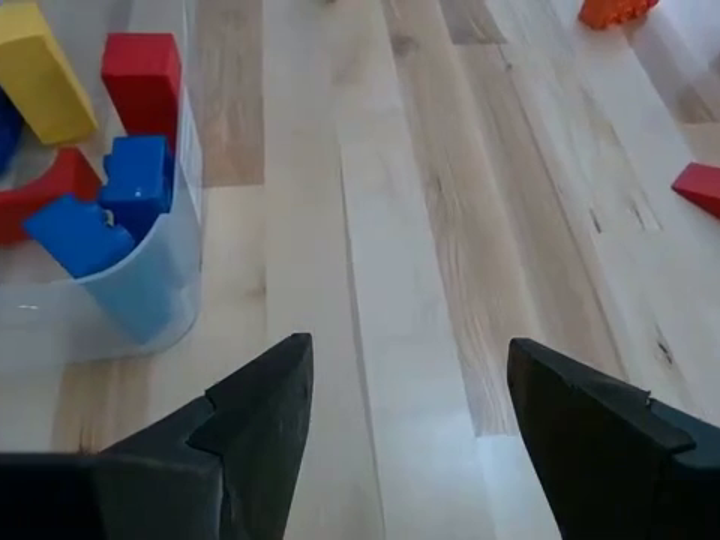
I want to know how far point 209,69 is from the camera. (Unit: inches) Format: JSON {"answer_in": 13}
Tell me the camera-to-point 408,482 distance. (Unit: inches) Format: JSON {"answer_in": 8}
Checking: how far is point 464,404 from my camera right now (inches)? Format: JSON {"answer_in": 8}
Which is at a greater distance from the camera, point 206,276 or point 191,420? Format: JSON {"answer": "point 206,276"}
